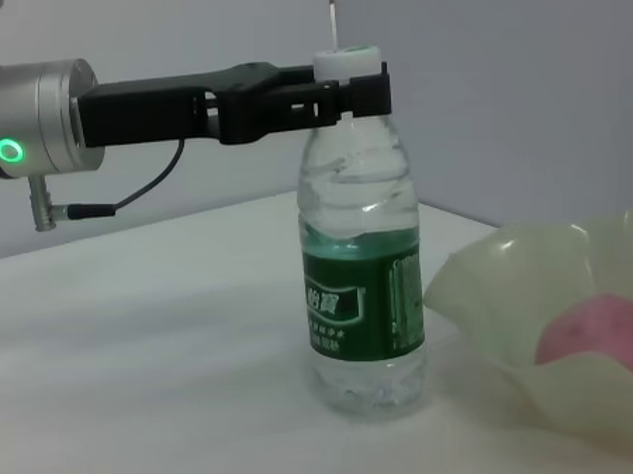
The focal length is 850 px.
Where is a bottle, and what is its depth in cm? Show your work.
Position in the image: (357, 199)
Edges: (353, 118), (369, 416)
Span in the image = √((369 - 353)² + (416 - 118)²) = 298 px
Real span ≈ 14.7 cm
Depth = focal length × real span / span in the image = 850 × 14.7 / 298 = 41.9 cm
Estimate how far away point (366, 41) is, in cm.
81.8
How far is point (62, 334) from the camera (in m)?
0.569
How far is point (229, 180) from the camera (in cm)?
87.0
